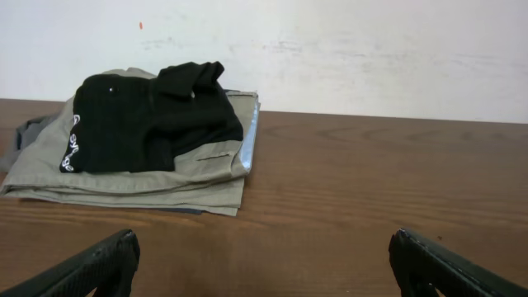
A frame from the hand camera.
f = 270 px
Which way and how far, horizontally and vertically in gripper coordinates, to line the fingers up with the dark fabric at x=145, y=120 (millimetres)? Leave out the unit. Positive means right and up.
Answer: (-151, -43)
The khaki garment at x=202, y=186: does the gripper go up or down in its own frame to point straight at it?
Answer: down
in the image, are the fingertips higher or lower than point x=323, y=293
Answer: Higher.
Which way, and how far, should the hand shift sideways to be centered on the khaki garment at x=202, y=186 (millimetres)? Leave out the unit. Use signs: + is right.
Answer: -76
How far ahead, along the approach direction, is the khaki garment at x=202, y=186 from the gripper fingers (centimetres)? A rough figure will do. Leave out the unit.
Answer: 20
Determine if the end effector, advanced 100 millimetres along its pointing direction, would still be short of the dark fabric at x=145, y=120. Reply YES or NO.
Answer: YES.
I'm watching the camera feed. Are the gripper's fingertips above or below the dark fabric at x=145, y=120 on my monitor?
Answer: Below.
